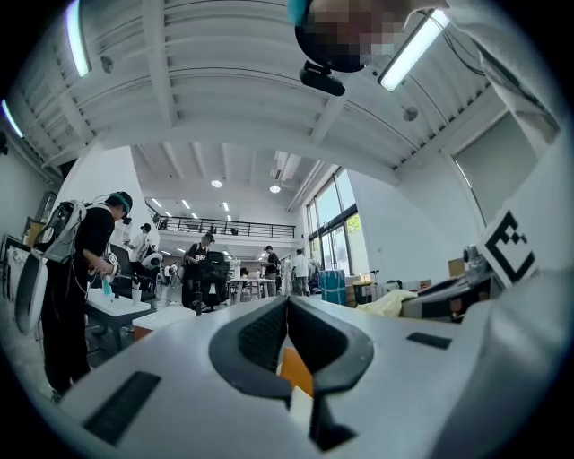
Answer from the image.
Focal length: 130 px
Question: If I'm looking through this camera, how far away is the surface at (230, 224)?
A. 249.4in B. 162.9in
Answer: A

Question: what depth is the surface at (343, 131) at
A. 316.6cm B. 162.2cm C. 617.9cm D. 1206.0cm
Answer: B

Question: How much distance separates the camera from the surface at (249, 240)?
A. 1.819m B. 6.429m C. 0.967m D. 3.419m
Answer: B

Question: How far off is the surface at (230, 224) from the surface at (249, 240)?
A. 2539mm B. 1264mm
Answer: B

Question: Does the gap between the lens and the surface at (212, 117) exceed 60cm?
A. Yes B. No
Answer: A

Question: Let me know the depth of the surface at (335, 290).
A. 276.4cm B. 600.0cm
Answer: A

